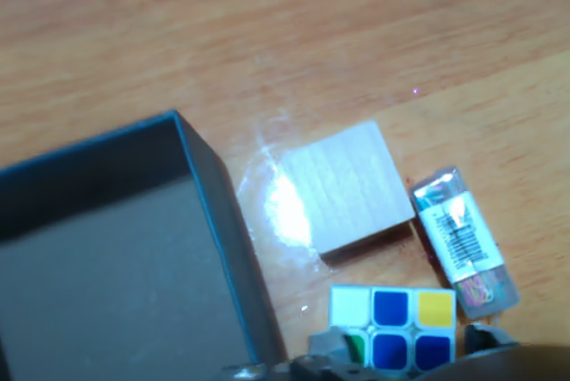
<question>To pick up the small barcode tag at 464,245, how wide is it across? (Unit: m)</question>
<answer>I'd say 0.024 m.</answer>
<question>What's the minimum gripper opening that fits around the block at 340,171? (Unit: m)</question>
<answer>It measures about 0.045 m.</answer>
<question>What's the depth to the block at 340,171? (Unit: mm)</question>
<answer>Estimated at 249 mm.</answer>
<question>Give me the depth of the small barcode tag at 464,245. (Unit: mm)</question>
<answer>Depth: 241 mm.</answer>
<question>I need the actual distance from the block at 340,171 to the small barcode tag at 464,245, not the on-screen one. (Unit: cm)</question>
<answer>It comes to 6.5 cm.</answer>
